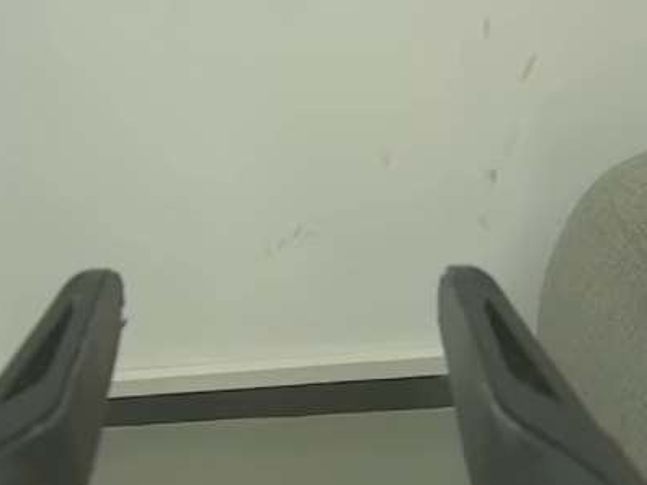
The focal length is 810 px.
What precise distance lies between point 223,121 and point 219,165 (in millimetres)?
42

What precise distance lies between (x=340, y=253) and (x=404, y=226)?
6.6 cm

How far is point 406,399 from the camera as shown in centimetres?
81.8

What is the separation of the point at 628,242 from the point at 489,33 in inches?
9.90

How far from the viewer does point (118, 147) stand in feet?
2.35

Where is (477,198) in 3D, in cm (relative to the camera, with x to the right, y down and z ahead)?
(13.8, -3.8, 72.0)

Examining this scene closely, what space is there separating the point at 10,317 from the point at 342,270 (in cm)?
34.4

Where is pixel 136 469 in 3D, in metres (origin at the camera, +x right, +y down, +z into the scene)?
(-0.196, 0.239, 0.824)

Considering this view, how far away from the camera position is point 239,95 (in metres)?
0.69

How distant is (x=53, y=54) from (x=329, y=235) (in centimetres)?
28.9

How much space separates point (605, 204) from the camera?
0.52 metres

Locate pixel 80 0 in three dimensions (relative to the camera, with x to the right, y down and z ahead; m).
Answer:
(-0.200, -0.198, 0.661)

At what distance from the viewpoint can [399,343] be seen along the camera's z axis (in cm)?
79.6

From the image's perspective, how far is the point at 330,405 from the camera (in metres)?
0.83

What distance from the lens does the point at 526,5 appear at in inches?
25.31

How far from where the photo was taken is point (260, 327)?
31.36 inches

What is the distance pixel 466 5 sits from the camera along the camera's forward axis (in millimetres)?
646
